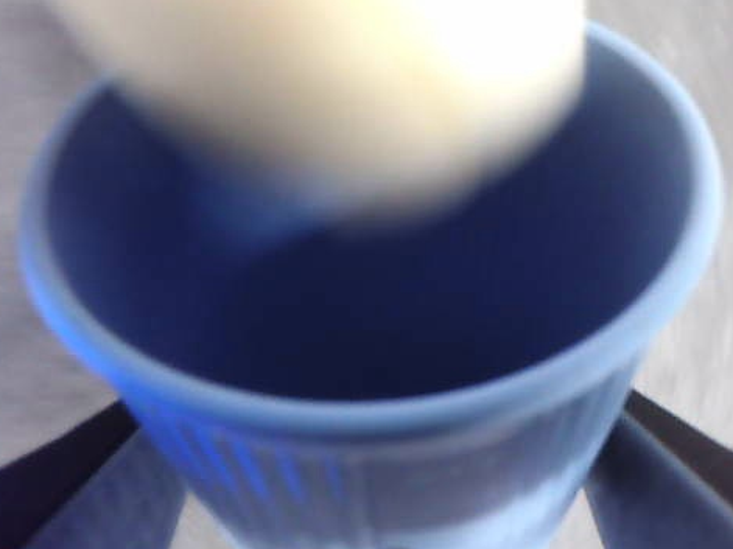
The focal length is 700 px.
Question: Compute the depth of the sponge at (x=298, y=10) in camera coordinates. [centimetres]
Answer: Approximately 11.2 centimetres.

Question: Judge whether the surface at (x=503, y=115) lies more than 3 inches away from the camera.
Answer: Yes.

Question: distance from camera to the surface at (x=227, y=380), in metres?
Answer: Approximately 0.127 metres.

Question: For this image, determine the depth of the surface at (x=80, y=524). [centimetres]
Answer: Approximately 8.8 centimetres.

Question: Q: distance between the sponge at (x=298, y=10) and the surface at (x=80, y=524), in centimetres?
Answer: Approximately 8.1 centimetres.

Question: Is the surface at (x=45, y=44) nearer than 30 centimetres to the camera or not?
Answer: Yes.

